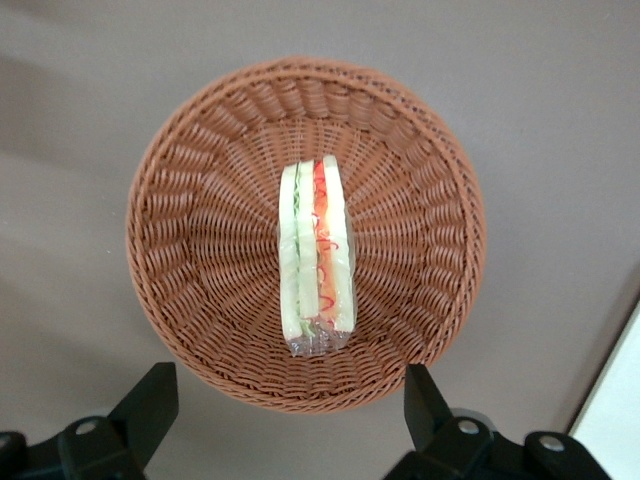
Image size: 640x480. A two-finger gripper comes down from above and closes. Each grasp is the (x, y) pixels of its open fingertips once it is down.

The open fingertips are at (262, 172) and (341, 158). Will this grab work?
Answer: No

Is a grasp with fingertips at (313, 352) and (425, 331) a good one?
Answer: No

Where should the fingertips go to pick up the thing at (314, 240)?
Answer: [[265, 259], [363, 241]]

